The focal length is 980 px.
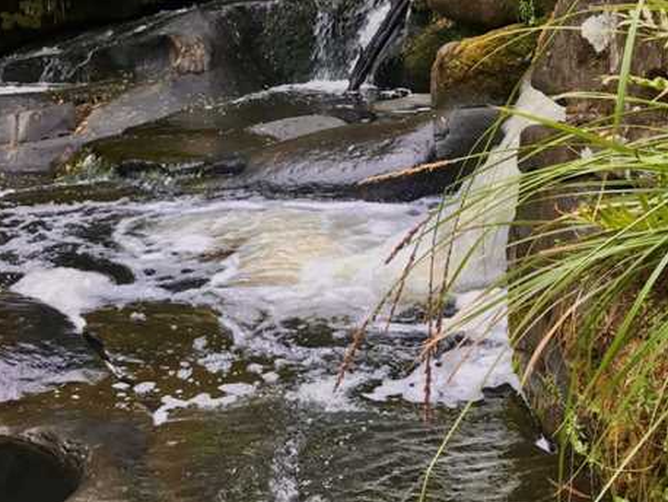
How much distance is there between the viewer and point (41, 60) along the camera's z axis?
1089 cm

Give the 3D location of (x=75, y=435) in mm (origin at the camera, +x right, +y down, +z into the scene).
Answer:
(-950, 676, 3586)

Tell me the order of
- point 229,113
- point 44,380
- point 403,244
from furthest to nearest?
point 229,113 > point 44,380 > point 403,244

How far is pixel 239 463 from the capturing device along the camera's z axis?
10.9ft

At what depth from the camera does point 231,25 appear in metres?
10.7

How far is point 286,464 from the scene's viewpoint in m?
3.32

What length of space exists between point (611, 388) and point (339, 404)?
1.84 meters

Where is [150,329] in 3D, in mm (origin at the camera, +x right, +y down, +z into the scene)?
(-900, 383, 4804)

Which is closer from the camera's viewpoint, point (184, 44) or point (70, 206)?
point (70, 206)

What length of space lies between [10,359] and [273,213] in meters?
2.62

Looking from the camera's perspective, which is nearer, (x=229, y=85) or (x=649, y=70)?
(x=649, y=70)

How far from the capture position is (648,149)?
6.81 feet

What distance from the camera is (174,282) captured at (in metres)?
5.51

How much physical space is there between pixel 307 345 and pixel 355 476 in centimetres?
132

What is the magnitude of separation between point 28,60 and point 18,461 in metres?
8.31

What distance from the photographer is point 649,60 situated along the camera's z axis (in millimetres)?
3395

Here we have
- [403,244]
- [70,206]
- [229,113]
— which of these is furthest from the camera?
[229,113]

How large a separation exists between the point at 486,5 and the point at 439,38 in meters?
2.07

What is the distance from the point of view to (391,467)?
3275 mm

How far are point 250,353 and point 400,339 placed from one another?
0.69 metres

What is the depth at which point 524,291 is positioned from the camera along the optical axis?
6.38ft

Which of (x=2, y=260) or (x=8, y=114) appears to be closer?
(x=2, y=260)

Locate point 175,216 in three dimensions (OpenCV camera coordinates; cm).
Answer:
(-110, -24, 676)
